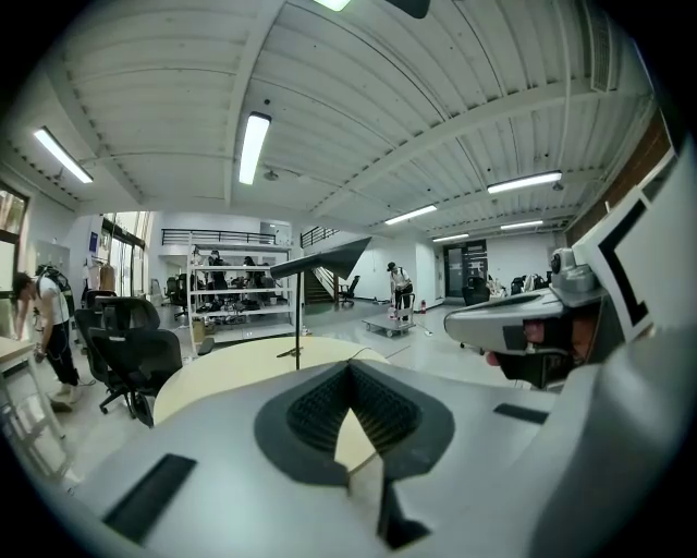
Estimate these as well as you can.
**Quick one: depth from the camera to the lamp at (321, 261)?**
1.6 ft

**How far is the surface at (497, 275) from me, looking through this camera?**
15.1 ft

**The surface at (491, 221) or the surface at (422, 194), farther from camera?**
The surface at (491, 221)

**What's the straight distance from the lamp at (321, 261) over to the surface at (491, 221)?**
19.1 ft

